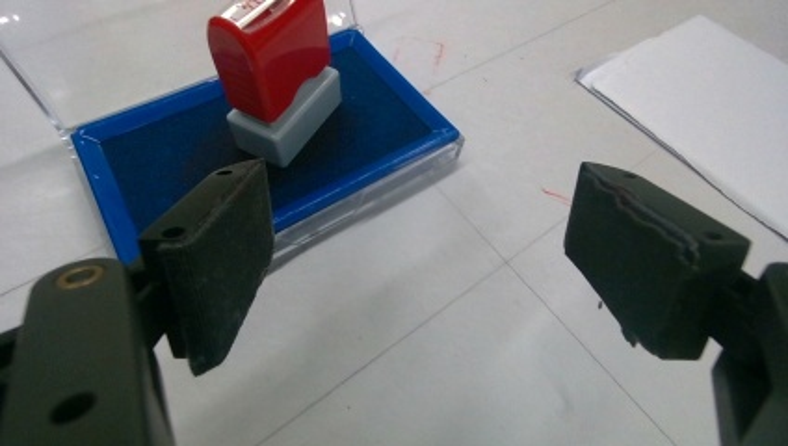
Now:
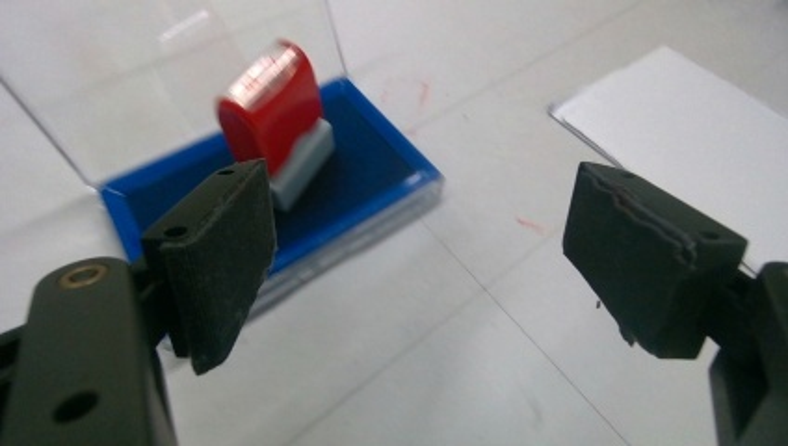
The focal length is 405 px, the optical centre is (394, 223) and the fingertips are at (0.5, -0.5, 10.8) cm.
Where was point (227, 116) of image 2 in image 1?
[224, 54]
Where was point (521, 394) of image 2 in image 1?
[548, 380]
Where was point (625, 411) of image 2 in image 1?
[663, 401]
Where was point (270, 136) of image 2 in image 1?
[272, 81]
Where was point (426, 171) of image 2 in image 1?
[443, 132]
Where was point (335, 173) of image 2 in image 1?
[341, 128]
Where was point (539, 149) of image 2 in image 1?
[566, 116]
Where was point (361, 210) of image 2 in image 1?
[369, 172]
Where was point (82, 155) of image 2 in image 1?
[56, 99]
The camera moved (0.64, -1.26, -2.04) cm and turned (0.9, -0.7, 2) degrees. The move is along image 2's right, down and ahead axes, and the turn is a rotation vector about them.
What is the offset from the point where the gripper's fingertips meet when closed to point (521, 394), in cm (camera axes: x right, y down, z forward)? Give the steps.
Match in image 1: (548, 380)
Lens distortion: small
With the camera's turn undone = (548, 380) rotated by (-0.9, 0.7, -2) degrees = (560, 383)
Shift in x = 560 − 521 = 39 px
Pixels from centre = 560 − 394 = 166 px
Depth = (focal length × move right − pixels from centre × move ahead) / shift = (405 × 0.64 − 166 × (-2.04)) / 39 = (259.2 − (-338.64)) / 39 = 597.84 / 39 = 15.3 cm
Right of the camera = (x − centre x) × depth / focal length = (521 − 394) × 15.3 / 405 = 4.8 cm
Down from the camera = (y − centre y) × depth / focal length = (394 − 223) × 15.3 / 405 = 6.5 cm
Offset = (right, down, depth) − fingertips = (4.8, 6.5, 15.3) − (0.5, -0.5, 10.8) = (4.3, 7.0, 4.5) cm
Would closing now pinch that exact spot? no
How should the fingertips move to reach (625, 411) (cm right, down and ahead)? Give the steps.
Match in image 1: (663, 401)
Lens distortion: small
With the camera's turn undone = (663, 401) rotated by (-0.9, 0.7, -2) degrees = (678, 400)
Shift in x = 678 − 625 = 53 px
Pixels from centre = 678 − 394 = 284 px
Depth = (focal length × move right − pixels from centre × move ahead) / shift = (405 × 0.64 − 284 × (-2.04)) / 53 = (259.2 − (-579.36)) / 53 = 838.56 / 53 = 15.8 cm
Right of the camera = (x − centre x) × depth / focal length = (625 − 394) × 15.8 / 405 = 9.0 cm
Down from the camera = (y − centre y) × depth / focal length = (411 − 223) × 15.8 / 405 = 7.3 cm
Offset = (right, down, depth) − fingertips = (9.0, 7.3, 15.8) − (0.5, -0.5, 10.8) = (8.5, 7.8, 5.0) cm
Would closing now pinch that exact spot? no
